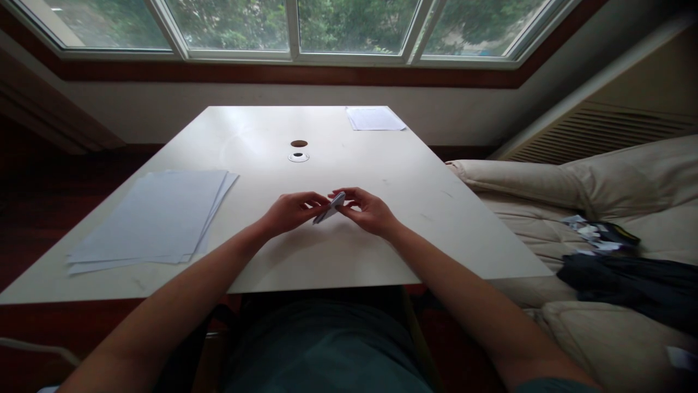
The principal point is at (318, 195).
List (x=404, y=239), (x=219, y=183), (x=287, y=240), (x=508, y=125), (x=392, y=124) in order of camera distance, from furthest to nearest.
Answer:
(x=508, y=125) > (x=392, y=124) > (x=219, y=183) > (x=287, y=240) > (x=404, y=239)

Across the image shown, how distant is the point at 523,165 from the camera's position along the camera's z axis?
876mm

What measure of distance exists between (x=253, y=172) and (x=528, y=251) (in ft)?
2.16

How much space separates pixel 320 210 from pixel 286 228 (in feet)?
0.25

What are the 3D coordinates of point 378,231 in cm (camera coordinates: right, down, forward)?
(10.0, 8.0, 28.5)

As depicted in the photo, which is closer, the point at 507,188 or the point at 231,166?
the point at 231,166

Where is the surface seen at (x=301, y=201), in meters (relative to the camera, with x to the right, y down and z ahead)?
(-0.030, 0.013, 0.294)

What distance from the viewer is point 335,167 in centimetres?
50.7

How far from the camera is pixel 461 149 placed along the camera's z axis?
1963 mm

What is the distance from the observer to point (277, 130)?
67.7 cm

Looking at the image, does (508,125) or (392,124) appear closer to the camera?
(392,124)

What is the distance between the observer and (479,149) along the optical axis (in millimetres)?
1986

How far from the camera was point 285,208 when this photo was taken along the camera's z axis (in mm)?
282

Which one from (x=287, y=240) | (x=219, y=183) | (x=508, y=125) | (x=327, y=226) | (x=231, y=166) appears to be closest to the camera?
(x=287, y=240)

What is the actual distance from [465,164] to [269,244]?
3.691ft

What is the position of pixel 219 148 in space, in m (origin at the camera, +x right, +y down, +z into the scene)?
(-0.338, -0.214, 0.579)

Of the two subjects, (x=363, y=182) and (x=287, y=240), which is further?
(x=363, y=182)

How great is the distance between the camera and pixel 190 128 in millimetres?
686

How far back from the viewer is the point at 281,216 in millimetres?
279

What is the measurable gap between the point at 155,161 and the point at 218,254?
0.53m

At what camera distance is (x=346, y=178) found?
473mm

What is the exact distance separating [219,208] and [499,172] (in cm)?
125.6

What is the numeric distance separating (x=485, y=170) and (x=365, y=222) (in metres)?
1.00
